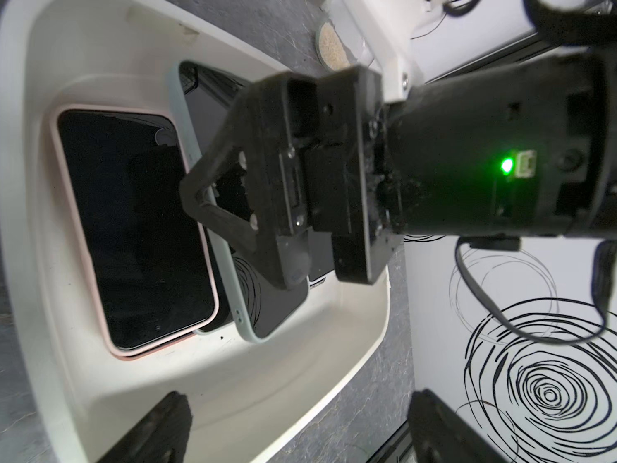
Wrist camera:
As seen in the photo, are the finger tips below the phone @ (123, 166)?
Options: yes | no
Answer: yes
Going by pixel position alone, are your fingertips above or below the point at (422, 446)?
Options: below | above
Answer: above
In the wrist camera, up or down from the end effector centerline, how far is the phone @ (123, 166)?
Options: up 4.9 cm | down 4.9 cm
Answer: up 4.9 cm
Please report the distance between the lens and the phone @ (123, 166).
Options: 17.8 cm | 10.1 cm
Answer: 17.8 cm
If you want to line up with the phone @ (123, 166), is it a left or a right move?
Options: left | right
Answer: left
